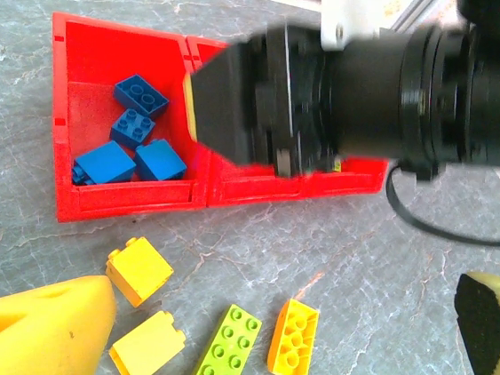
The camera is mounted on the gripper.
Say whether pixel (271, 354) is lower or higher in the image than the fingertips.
lower
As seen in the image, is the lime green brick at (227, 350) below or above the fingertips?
below
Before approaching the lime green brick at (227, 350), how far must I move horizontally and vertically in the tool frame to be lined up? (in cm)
left 4.3 and down 18.5
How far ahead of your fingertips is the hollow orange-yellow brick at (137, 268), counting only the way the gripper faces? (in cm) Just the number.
13.5
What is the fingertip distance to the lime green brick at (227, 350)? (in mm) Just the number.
222
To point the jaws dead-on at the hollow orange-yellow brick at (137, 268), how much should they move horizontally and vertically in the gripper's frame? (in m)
left 0.112 and down 0.119
